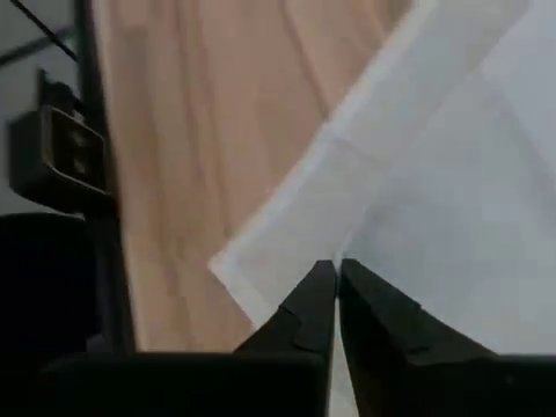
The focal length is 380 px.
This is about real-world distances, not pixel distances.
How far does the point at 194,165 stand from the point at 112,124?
0.073 metres

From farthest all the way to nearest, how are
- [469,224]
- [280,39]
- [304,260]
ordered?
1. [280,39]
2. [304,260]
3. [469,224]

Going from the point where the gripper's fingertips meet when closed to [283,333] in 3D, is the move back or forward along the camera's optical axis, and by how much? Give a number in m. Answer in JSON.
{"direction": "back", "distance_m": 0.045}

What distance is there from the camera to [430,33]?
212 millimetres

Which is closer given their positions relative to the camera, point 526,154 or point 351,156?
point 526,154

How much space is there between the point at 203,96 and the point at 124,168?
6.8 centimetres

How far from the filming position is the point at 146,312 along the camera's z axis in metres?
0.208

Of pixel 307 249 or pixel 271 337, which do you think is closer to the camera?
pixel 271 337

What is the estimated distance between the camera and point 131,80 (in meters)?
0.266

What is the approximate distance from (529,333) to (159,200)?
201mm

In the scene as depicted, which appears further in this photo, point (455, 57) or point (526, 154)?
point (455, 57)

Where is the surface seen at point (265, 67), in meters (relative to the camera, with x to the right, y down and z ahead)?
(-0.007, -0.089, 0.239)

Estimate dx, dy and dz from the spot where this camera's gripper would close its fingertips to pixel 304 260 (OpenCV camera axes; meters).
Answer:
(-0.003, 0.008, 0.092)

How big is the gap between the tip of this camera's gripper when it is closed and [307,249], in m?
0.092

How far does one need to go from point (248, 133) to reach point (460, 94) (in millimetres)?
120

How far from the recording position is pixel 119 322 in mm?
212

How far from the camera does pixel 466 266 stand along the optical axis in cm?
16.6

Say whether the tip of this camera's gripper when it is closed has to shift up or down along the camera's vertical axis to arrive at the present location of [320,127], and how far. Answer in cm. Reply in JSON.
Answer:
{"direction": "up", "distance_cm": 6.5}

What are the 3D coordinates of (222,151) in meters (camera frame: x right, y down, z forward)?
(-0.033, -0.034, 0.227)

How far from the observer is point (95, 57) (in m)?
0.283

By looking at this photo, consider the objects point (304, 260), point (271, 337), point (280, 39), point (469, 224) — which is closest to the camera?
point (271, 337)

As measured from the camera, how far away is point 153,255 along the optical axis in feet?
0.715

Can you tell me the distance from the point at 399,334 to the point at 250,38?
23.3cm

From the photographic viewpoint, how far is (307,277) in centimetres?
9.0

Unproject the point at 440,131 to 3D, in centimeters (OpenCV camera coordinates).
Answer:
(8.5, -4.0, 19.0)

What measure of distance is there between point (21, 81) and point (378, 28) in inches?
70.57

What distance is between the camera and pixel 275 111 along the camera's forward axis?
226mm
